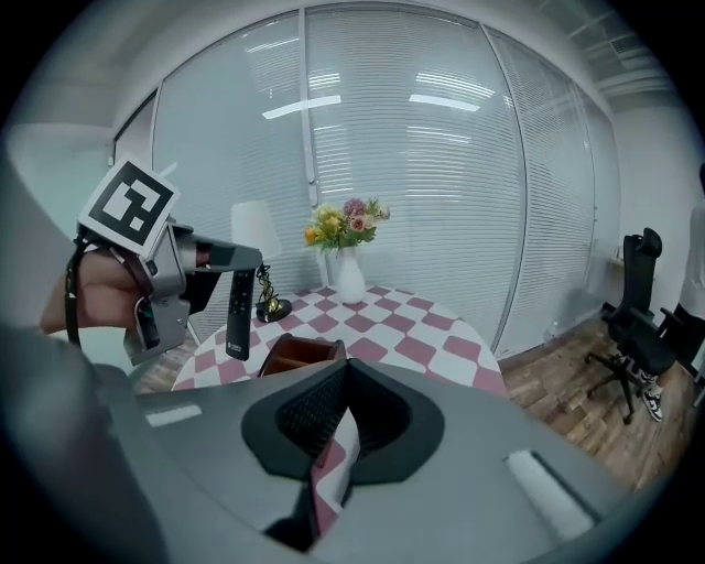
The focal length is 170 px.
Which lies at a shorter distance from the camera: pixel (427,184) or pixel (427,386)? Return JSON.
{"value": "pixel (427,386)"}
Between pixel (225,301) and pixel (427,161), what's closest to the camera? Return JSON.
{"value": "pixel (427,161)"}
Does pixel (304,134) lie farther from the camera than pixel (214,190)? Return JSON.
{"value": false}
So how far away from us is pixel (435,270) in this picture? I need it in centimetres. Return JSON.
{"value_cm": 73.9}
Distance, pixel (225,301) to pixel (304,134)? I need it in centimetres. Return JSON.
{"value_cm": 94.3}
